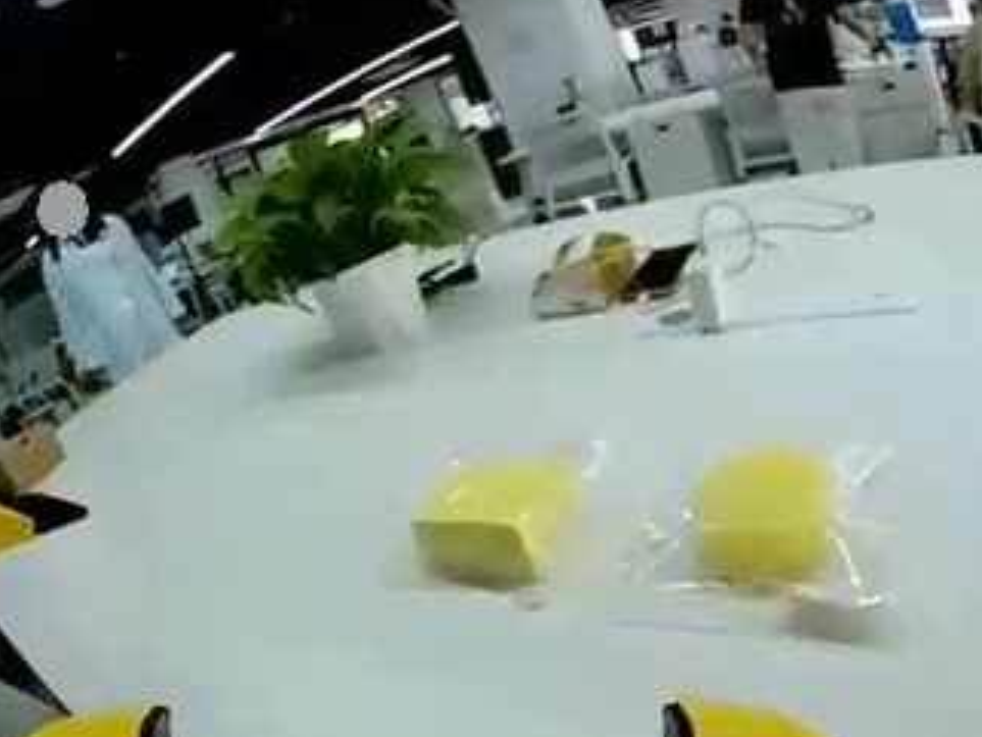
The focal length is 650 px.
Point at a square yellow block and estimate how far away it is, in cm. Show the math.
Location: (494, 518)
Edge pixels: (417, 522), (567, 522)
Span in pixels = 567 - 417 = 150 px
Actual span: about 9.5 cm
Distance from the camera = focal length * actual span / span in pixels = 650 * 9.5 / 150 = 41.2 cm
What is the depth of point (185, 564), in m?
0.584
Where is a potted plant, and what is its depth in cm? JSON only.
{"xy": [325, 233], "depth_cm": 82.4}
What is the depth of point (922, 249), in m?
0.513
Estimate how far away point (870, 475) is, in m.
0.314
